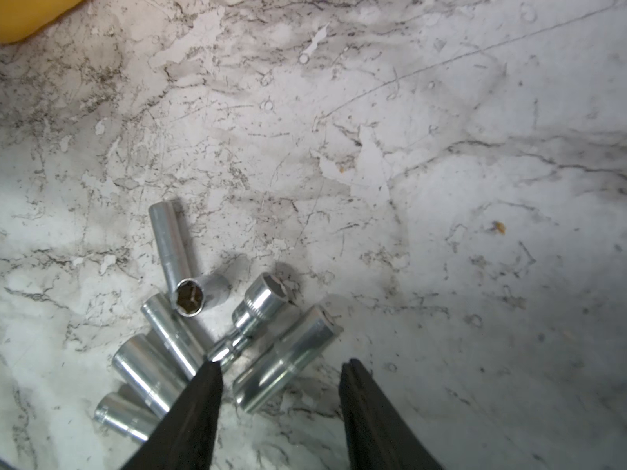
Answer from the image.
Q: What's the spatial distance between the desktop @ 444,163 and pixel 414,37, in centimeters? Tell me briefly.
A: 5.6 cm or so.
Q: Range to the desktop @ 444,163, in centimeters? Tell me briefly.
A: The desktop @ 444,163 sits about 11.9 cm away.
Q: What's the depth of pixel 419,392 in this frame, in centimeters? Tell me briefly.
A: The depth is 11.3 cm.
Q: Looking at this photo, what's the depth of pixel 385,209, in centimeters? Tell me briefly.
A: Approximately 12.0 cm.
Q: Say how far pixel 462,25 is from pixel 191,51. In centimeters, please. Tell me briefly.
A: Close to 13.2 cm.
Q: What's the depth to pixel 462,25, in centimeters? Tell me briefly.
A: About 12.3 cm.
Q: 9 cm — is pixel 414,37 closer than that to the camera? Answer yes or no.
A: No.
